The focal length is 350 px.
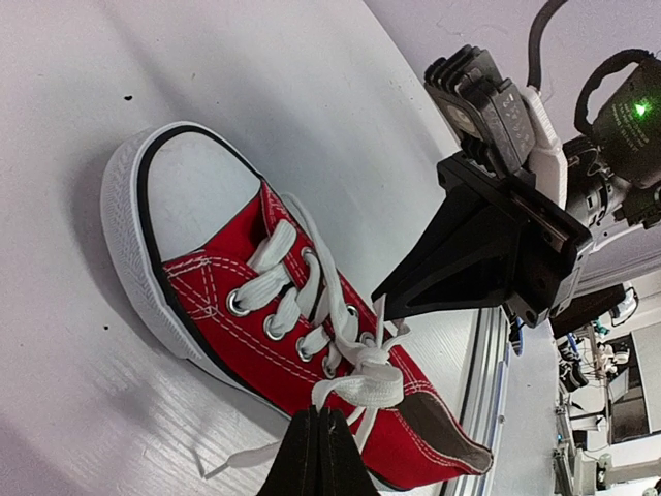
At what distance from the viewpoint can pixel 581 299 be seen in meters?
0.853

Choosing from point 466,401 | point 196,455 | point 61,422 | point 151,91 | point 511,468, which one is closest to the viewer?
point 61,422

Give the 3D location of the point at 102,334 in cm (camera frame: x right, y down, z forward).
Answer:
(-8.7, 3.7, 11.8)

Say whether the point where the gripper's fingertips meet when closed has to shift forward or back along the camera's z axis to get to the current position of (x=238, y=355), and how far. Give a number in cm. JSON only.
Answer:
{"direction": "forward", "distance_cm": 2.7}

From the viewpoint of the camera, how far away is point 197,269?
0.374 feet

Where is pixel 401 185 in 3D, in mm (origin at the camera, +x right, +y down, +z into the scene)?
(83, -59, 357)

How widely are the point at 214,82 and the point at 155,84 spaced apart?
1.78 inches

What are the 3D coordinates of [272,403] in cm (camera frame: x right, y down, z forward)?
(-2.1, 6.7, 13.5)

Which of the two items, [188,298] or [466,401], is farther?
[466,401]

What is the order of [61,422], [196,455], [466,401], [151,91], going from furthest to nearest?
[466,401], [151,91], [196,455], [61,422]

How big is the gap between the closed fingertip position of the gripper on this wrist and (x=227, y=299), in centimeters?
5.2

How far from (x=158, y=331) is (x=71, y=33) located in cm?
16.6

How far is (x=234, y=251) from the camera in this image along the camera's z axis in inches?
5.11

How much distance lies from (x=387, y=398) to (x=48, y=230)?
0.147m

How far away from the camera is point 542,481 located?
46.9cm

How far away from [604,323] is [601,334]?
8.7 cm

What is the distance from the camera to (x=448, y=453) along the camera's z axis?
158 millimetres

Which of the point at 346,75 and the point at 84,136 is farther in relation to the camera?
the point at 346,75

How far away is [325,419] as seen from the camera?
0.084 metres

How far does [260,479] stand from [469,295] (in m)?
0.149

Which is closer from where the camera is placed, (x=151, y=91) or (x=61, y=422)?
(x=61, y=422)

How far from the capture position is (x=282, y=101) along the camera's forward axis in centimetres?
25.4

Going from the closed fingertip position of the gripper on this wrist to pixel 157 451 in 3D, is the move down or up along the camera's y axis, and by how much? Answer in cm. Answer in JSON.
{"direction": "down", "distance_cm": 3.3}

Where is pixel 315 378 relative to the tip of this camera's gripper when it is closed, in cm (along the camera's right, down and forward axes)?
(-0.3, 0.1, 3.7)

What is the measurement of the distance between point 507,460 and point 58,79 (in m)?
0.564

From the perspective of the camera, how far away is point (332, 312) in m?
0.145

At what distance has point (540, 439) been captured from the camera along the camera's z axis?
0.499 m
